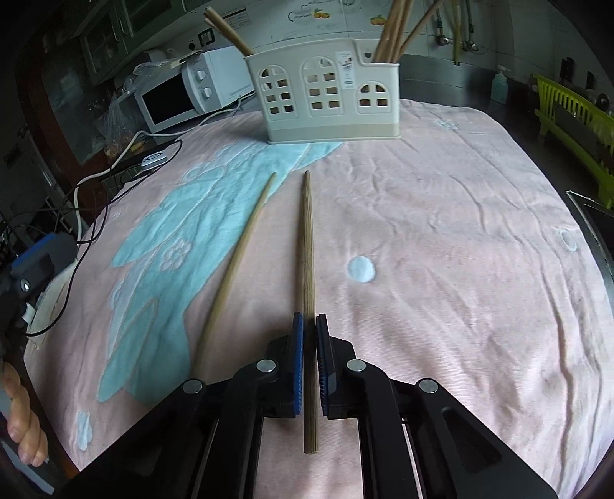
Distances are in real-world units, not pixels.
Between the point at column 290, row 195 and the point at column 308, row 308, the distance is thirteen centimetres.
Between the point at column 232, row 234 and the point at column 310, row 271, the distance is nine centimetres.
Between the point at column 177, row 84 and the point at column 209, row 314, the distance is ninety-two centimetres.
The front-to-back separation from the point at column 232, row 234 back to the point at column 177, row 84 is thirty-nine centimetres.
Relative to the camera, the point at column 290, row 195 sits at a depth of twenty-two centimetres.
